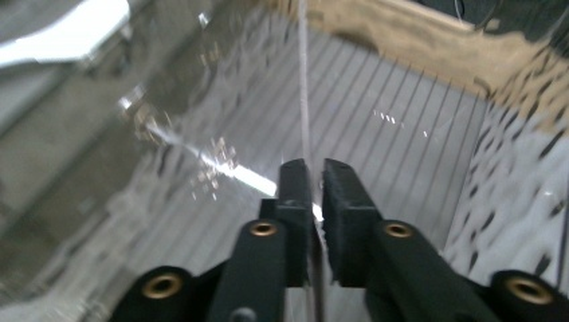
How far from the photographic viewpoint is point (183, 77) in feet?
0.536

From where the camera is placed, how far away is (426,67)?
0.685ft

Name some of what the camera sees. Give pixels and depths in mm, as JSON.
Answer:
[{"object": "chopstick", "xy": [303, 81], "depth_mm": 203}]

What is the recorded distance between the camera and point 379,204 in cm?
17.0

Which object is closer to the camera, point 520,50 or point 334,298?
point 334,298

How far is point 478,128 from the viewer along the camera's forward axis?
19.4 cm

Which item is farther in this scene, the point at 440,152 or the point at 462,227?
the point at 440,152

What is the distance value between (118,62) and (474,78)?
8.55 inches

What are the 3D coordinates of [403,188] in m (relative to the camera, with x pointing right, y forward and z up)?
(0.071, 0.174, -0.016)

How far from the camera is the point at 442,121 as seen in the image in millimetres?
194

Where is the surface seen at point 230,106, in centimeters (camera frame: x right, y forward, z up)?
(-3.4, 18.5, 3.5)

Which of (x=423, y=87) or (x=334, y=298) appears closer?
(x=334, y=298)

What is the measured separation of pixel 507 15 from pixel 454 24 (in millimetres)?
28

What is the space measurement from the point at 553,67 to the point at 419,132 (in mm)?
72

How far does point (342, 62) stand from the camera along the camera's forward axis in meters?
0.212

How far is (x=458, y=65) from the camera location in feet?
0.658

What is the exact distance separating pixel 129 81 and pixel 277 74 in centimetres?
9.9

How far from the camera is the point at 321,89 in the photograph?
201 mm
